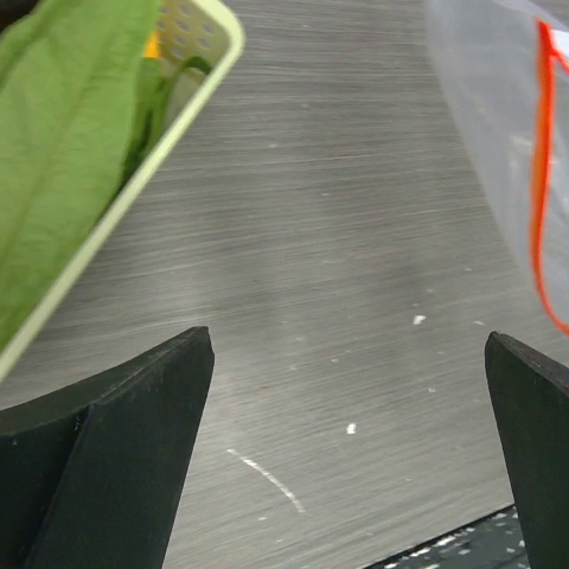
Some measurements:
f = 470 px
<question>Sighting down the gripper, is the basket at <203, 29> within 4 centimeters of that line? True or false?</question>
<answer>False</answer>
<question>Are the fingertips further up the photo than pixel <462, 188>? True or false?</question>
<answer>False.</answer>
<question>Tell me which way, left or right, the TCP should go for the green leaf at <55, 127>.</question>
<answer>It's left for the green leaf at <55, 127>.</answer>
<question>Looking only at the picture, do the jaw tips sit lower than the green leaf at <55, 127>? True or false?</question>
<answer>True.</answer>
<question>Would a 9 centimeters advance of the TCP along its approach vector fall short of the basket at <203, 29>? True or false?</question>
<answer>True</answer>
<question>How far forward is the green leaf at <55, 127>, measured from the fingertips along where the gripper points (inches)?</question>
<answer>Close to 4.9 inches.</answer>
